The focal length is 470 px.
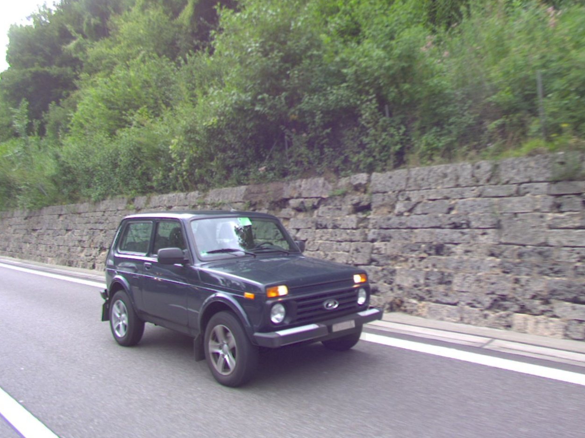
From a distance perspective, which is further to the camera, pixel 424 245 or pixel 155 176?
pixel 155 176

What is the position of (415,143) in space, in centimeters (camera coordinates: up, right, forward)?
(126, 211, 777)

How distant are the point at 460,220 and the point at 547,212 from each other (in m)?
1.18

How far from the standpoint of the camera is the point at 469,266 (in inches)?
236

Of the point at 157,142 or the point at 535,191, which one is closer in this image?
the point at 535,191

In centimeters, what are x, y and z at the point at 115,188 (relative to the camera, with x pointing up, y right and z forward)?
(95, -562, 1563)

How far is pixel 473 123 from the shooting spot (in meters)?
7.56

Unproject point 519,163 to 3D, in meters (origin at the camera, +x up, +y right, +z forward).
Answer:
(0.71, 3.01, 5.91)

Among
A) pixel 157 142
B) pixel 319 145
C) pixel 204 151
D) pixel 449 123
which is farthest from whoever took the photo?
pixel 157 142

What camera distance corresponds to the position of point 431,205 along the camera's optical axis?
6.70 metres

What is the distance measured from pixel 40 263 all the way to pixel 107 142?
20.4 feet

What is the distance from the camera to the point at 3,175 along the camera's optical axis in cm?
2590

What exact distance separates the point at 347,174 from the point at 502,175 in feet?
10.1

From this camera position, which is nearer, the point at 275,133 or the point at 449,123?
the point at 449,123

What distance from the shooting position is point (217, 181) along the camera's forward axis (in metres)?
11.1

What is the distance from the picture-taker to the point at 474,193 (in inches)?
245

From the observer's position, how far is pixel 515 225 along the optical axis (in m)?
5.74

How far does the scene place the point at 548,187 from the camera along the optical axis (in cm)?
552

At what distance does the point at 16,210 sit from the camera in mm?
25009

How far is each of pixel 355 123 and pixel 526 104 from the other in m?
2.94

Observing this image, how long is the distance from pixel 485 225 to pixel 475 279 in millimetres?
718

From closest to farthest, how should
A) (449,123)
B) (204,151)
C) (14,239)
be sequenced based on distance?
(449,123) → (204,151) → (14,239)

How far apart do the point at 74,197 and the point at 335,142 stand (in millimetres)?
13230
